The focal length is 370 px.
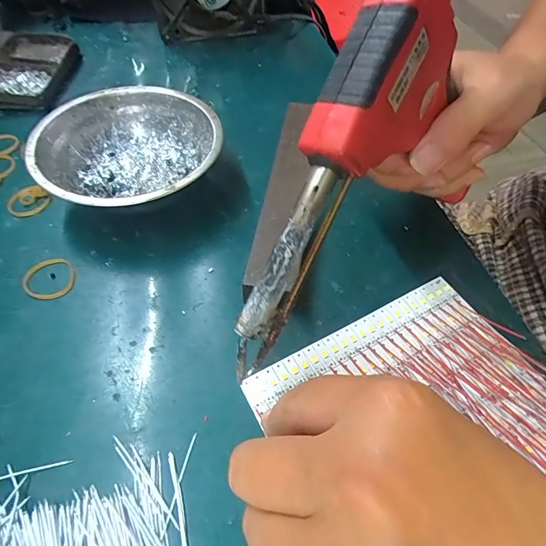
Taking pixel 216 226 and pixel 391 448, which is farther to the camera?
pixel 216 226

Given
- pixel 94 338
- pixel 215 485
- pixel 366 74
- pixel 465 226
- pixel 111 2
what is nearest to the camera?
pixel 366 74

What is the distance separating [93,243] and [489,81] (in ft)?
0.830

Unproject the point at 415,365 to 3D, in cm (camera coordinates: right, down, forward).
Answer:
(7.8, 5.1, 20.2)

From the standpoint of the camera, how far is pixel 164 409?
18.9 centimetres

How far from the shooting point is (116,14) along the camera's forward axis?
440 mm

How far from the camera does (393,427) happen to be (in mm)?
95

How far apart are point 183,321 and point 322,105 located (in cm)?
13.8

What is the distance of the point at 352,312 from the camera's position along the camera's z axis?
223 millimetres

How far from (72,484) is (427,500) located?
15.7cm

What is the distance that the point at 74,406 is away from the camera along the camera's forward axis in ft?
0.620

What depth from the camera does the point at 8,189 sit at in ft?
0.912

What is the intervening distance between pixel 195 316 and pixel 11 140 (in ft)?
0.780

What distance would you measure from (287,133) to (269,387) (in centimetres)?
19.5

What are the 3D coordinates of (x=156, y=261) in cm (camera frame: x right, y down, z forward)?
(-7.7, -0.7, 24.4)

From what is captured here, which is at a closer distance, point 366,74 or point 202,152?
point 366,74

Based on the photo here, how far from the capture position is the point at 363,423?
0.099 metres

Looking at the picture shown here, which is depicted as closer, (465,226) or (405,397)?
(405,397)

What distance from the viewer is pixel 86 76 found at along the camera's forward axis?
0.370 m

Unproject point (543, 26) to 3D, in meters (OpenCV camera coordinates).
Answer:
(0.184, -0.167, 0.250)

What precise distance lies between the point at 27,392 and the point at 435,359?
0.218 metres

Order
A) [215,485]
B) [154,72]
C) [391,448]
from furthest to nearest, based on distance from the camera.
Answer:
[154,72]
[215,485]
[391,448]

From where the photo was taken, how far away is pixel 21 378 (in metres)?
0.197
